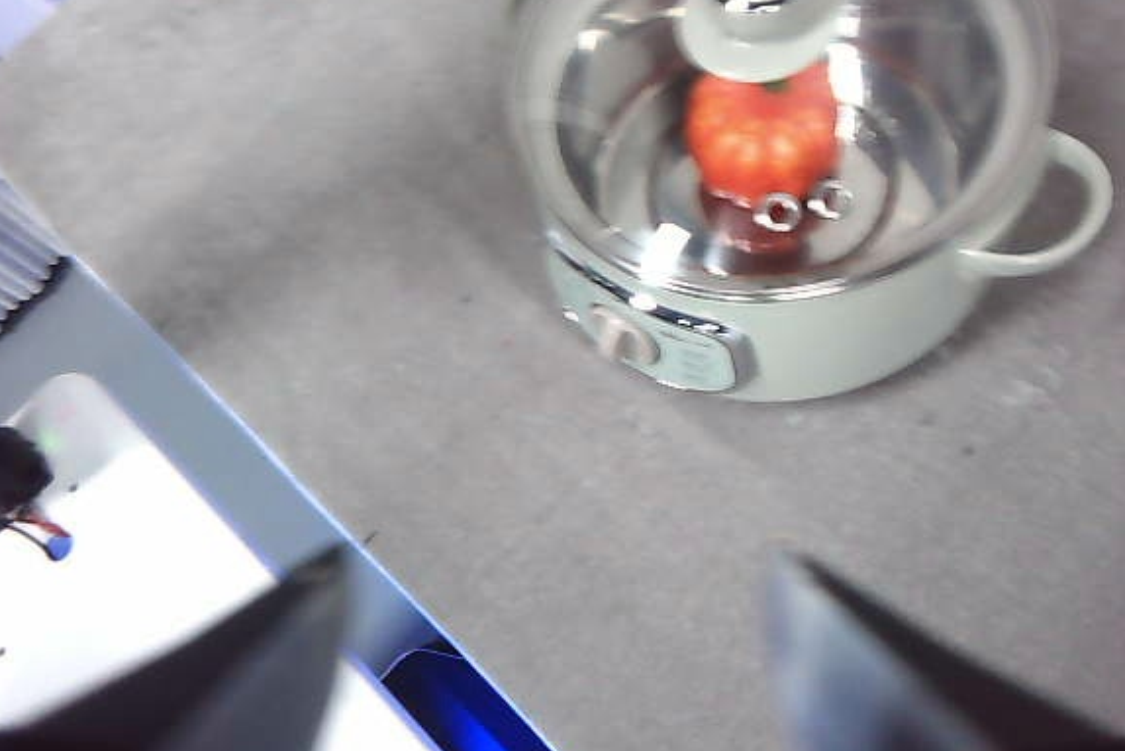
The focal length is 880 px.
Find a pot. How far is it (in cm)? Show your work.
Position in the image: (802, 346)
Endpoints: (522, 164), (1104, 164)
Span in pixels = 1104 - 522 = 582 px
Physical span ≈ 24.9 cm
Depth = focal length * physical span / span in pixels = 880 * 24.9 / 582 = 37.6 cm
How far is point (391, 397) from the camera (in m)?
0.538
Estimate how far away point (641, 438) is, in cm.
49.5
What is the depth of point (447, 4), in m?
0.647
